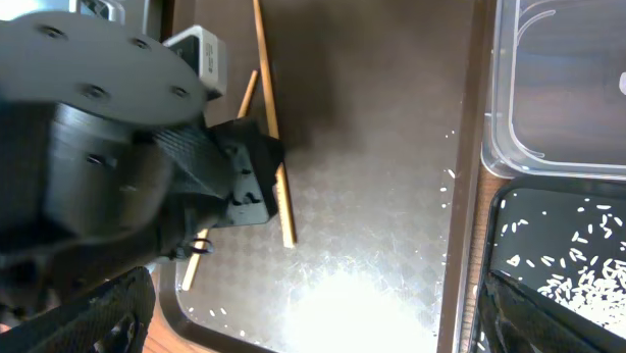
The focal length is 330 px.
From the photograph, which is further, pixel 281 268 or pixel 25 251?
pixel 281 268

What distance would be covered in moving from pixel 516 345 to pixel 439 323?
192 mm

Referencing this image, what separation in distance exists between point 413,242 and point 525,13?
0.597 feet

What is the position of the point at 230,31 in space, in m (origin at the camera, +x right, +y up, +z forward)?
(-0.082, 0.146, 0.331)

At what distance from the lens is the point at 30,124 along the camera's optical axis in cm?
9.0

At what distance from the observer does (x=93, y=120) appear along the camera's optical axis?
0.10m

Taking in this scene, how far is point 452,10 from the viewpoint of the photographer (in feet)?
0.82

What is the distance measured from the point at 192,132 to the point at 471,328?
240 mm

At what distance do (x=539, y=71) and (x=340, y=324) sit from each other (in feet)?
0.82

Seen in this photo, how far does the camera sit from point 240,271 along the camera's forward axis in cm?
33.1

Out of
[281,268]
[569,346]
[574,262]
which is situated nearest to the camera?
[569,346]

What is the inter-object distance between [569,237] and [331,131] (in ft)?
0.62

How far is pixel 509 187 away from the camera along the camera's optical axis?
0.775ft

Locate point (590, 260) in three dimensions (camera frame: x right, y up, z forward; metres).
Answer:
(0.184, -0.056, 0.217)

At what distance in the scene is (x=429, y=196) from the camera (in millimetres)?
258

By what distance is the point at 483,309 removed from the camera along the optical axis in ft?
0.31

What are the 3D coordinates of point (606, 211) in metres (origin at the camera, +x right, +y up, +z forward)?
(0.191, -0.023, 0.214)

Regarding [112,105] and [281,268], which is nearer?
[112,105]

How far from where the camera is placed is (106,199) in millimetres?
108

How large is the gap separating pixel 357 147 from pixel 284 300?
15.8cm

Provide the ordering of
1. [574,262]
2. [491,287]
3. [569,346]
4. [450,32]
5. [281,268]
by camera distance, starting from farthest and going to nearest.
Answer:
1. [281,268]
2. [450,32]
3. [574,262]
4. [491,287]
5. [569,346]

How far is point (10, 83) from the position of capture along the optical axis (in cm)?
8.9
